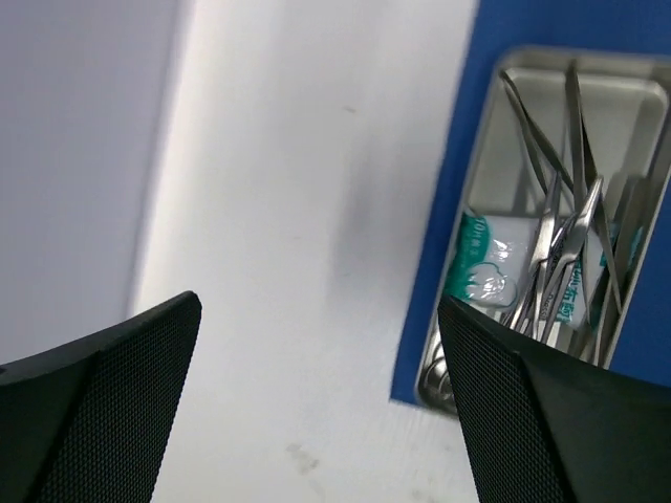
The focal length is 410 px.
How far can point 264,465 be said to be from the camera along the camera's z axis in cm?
29.9

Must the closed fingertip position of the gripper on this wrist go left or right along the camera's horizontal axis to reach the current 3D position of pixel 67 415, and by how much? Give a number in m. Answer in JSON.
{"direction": "left", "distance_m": 0.044}

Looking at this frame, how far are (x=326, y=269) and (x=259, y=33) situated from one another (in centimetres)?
16.8

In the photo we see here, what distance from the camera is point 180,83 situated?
302 millimetres

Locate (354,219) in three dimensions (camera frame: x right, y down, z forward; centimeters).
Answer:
(1.4, -2.2, 26.5)

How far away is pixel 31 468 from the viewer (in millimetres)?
69

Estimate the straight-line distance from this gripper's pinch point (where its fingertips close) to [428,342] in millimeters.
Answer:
124

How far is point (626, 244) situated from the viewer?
0.673 ft

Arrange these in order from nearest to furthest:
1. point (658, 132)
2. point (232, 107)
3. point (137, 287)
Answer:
point (658, 132)
point (232, 107)
point (137, 287)

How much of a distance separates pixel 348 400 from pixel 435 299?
0.300ft

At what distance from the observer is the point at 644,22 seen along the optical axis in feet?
0.68

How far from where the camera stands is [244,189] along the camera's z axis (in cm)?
29.0

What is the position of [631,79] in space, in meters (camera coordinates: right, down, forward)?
(0.155, -0.091, 0.211)

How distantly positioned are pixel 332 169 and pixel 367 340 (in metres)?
0.11

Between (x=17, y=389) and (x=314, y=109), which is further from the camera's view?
(x=314, y=109)

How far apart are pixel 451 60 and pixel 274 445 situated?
0.925ft

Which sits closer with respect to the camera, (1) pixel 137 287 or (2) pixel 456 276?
(2) pixel 456 276

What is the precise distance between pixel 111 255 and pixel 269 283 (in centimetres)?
12.6

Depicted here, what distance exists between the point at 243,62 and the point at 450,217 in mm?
178

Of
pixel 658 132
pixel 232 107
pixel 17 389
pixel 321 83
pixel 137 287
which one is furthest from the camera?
pixel 137 287

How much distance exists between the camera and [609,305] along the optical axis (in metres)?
0.21

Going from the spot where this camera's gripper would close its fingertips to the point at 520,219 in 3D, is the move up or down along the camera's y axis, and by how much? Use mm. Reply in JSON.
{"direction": "up", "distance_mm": 36}

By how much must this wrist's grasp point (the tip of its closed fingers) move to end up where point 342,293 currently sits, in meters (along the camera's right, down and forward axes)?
(0.011, 0.009, 0.122)

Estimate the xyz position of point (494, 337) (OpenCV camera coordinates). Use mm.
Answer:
(40, 21, 101)

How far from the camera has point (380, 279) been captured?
0.26m

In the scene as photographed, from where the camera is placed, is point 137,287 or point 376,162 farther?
point 137,287

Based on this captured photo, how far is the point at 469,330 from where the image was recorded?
0.12 meters
